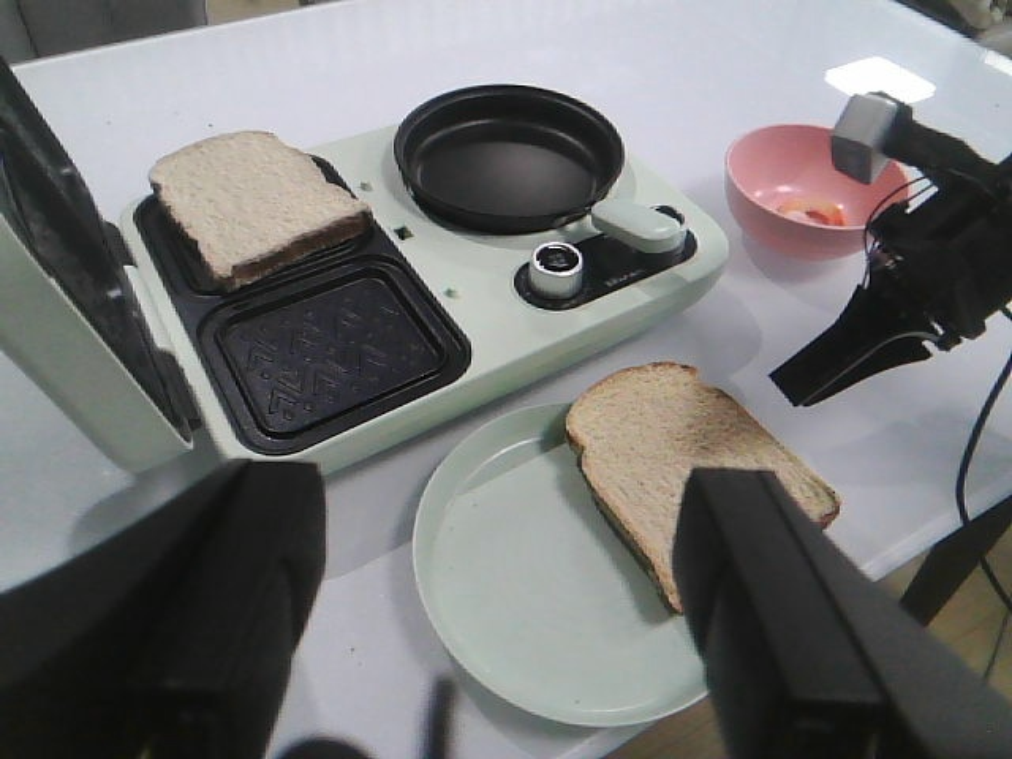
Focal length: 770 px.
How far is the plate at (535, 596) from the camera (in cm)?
39.8
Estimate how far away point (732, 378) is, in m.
0.522
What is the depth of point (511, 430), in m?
0.465
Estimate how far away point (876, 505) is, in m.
0.459
